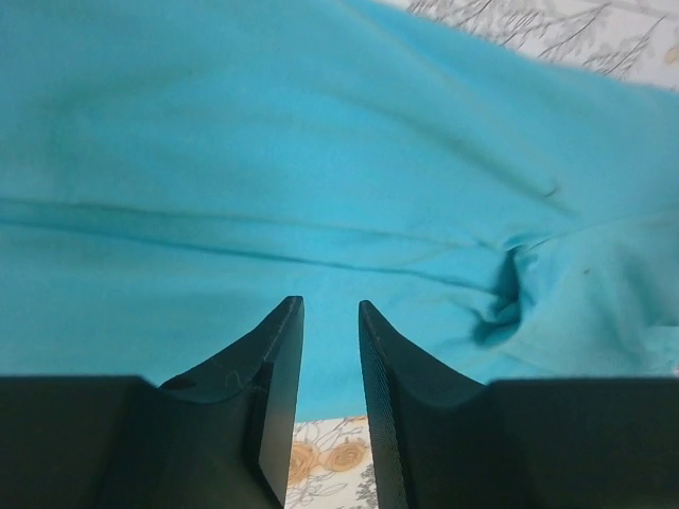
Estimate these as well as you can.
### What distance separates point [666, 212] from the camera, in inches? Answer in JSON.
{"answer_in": 11.1}

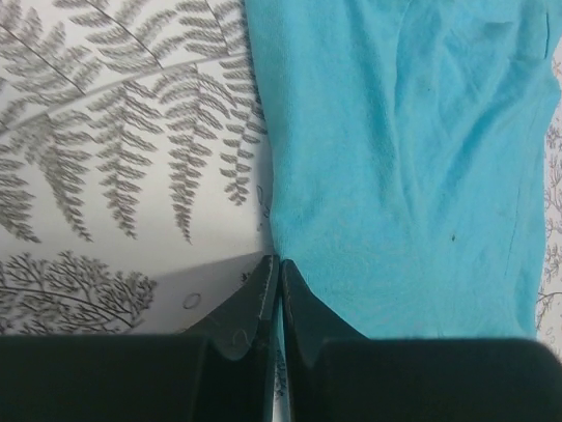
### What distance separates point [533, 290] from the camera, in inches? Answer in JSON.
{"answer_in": 10.4}

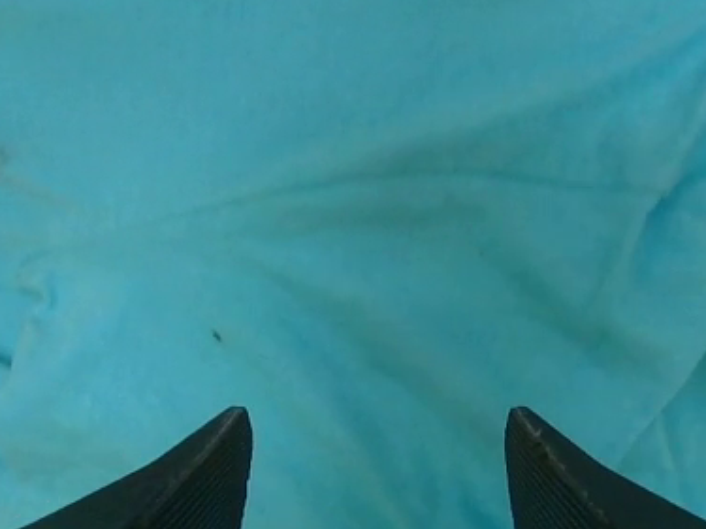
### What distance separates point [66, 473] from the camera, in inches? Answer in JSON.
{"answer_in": 10.0}

